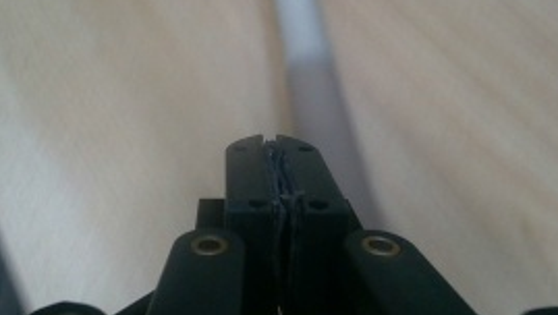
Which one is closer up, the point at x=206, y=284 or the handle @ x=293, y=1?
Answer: The point at x=206, y=284
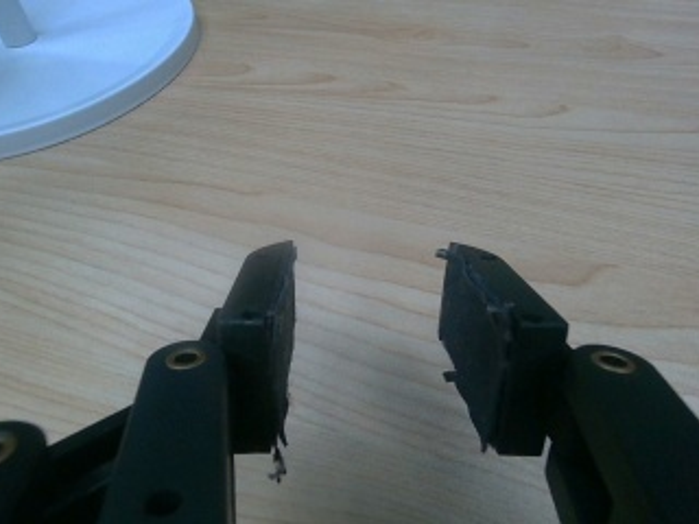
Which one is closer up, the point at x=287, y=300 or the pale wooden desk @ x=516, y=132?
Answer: The point at x=287, y=300
